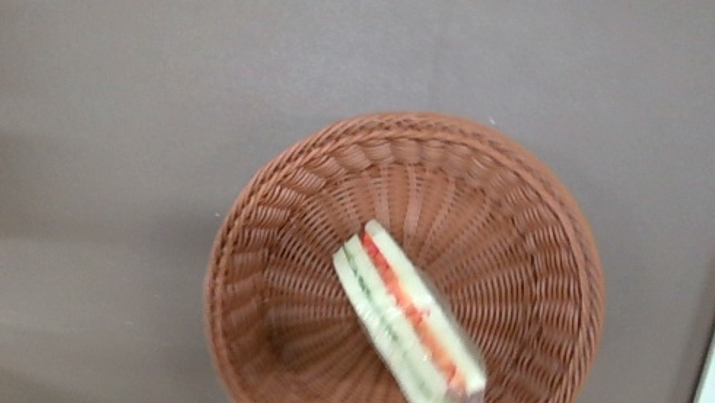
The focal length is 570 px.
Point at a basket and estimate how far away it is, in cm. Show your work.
Location: (473, 206)
Edges: (206, 301), (603, 301)
Size in pixels = 603 - 206 = 397 px
Actual size: about 28.9 cm
Depth = focal length * actual size / size in pixels = 570 * 28.9 / 397 = 41.5 cm
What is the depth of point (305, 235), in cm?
44.8
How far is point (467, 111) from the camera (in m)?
0.431
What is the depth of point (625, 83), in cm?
42.0
